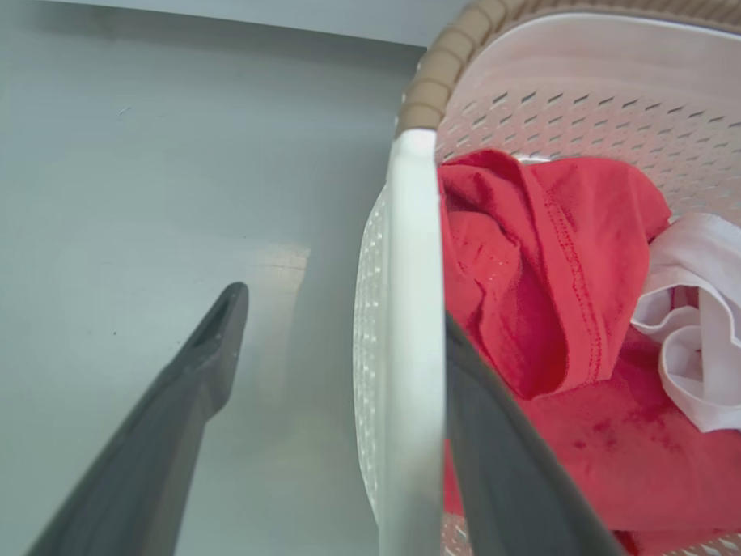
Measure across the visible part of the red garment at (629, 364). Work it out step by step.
Physical size ≈ 20.1 cm
Endpoints: (485, 150), (740, 527)
Apparent size = sqrt((740 - 485)^2 + (527 - 150)^2) = 455 px
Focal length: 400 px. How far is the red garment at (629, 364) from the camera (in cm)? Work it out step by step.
Distance from the camera = focal length * physical size / apparent size = 400 * 20.1 / 455 = 17.7 cm
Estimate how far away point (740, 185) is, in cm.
20.5
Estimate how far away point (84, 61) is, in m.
0.240
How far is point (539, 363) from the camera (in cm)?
17.0
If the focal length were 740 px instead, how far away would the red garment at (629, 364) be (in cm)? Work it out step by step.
Distance from the camera = focal length * physical size / apparent size = 740 * 20.1 / 455 = 32.7 cm
